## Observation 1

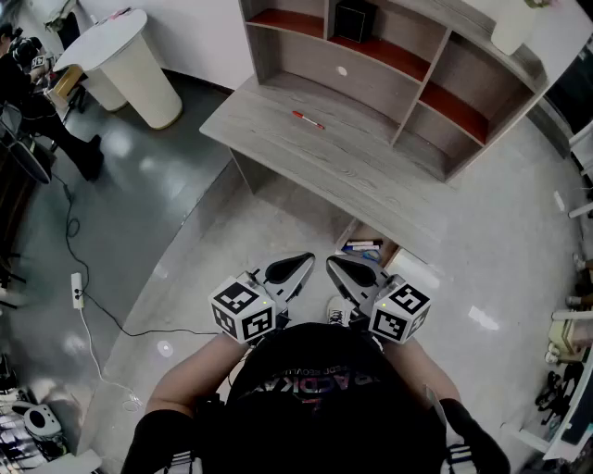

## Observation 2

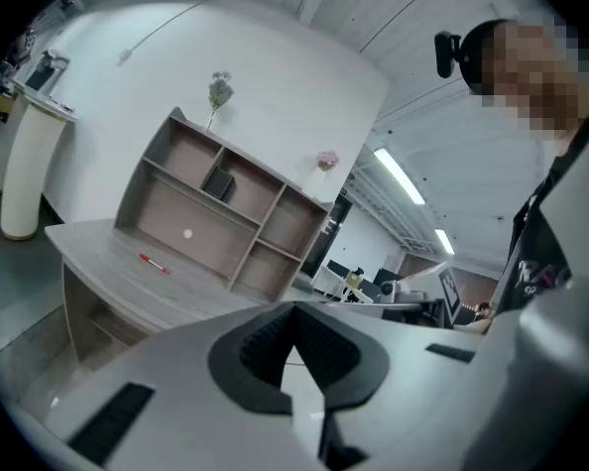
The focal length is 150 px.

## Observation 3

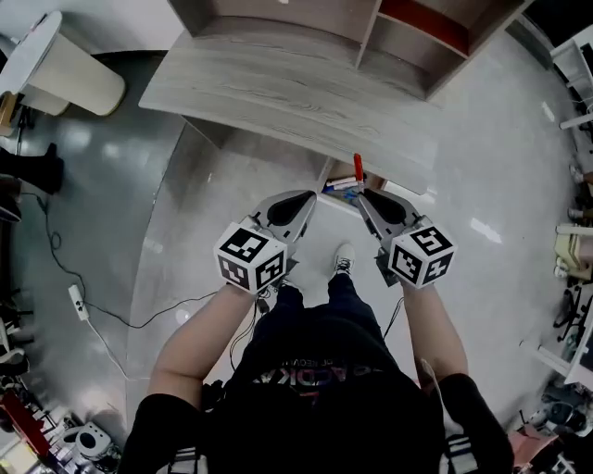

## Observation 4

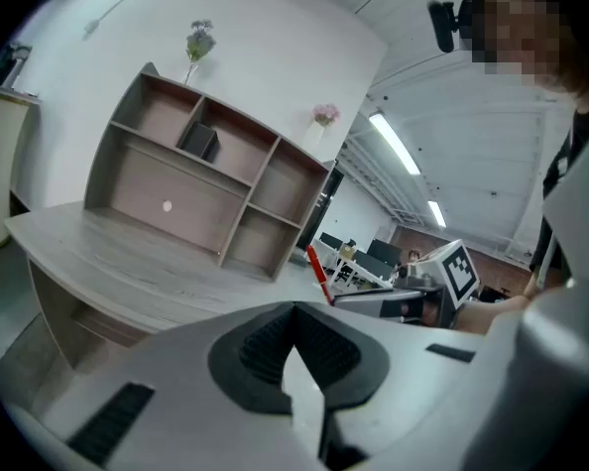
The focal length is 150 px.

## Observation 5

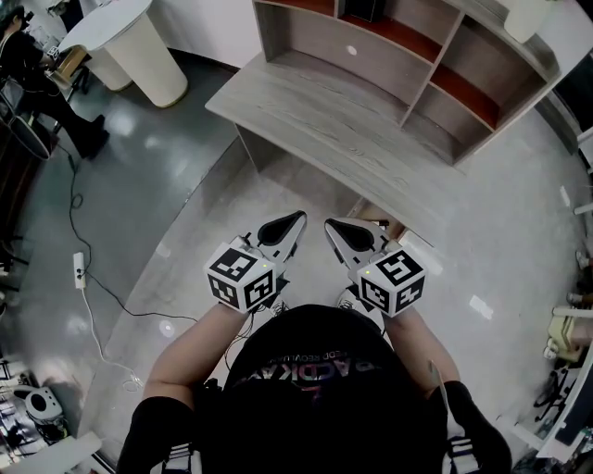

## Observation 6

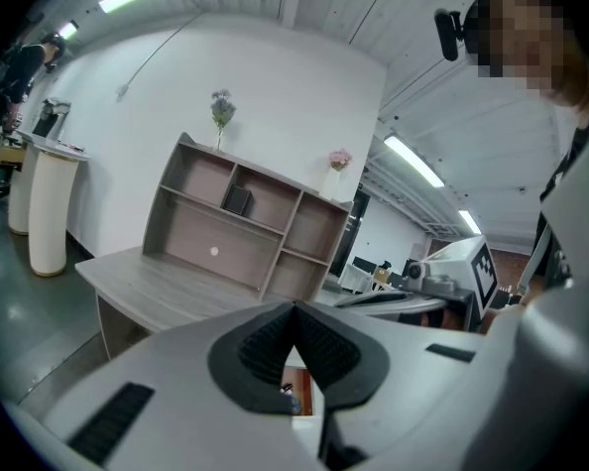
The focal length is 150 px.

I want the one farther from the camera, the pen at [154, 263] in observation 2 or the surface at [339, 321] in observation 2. The pen at [154, 263] in observation 2
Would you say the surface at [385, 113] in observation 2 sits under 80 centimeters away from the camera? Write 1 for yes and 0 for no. 0
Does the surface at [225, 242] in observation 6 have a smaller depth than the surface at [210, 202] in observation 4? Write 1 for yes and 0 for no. 0
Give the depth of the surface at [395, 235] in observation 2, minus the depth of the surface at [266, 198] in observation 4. 278.7 centimeters
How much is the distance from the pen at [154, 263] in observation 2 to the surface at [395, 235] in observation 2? 407.9 centimeters
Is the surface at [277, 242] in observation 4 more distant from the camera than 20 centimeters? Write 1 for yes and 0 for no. 1
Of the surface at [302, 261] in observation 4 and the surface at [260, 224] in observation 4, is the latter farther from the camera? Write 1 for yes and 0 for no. 0
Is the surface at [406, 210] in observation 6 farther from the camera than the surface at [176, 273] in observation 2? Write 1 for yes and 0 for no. 1
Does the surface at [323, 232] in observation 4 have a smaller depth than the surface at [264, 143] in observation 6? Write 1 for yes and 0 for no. 0
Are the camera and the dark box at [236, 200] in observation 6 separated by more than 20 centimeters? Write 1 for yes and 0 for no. 1
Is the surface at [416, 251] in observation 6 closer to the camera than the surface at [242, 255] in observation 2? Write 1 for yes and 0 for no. 0
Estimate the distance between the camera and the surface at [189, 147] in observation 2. 40.3 centimeters
